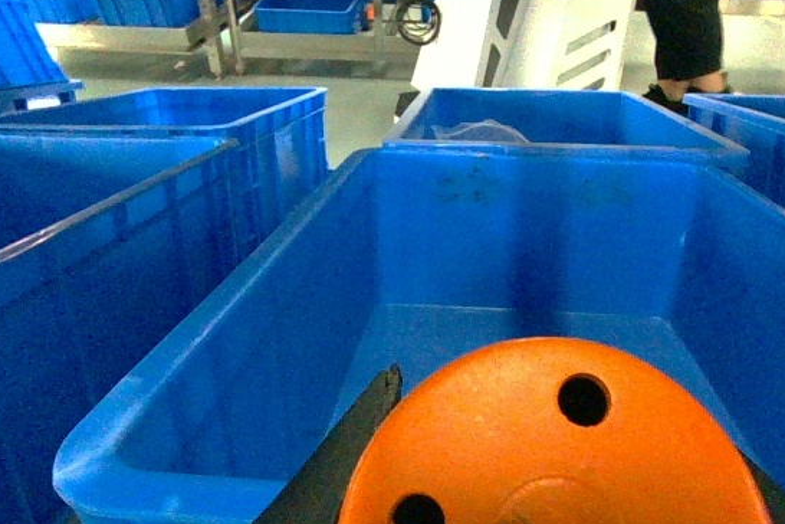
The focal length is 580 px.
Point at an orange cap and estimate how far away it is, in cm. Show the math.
Pixel: (558, 474)
Edges: (357, 462), (746, 462)
Span in the image = 746 − 357 = 389 px
Actual span ≈ 4.3 cm
Distance = focal length × actual span ÷ span in the image = 580 × 4.3 ÷ 389 = 6.4 cm
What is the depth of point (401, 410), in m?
0.068
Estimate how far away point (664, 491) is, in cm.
6.0
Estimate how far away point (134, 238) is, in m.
0.400
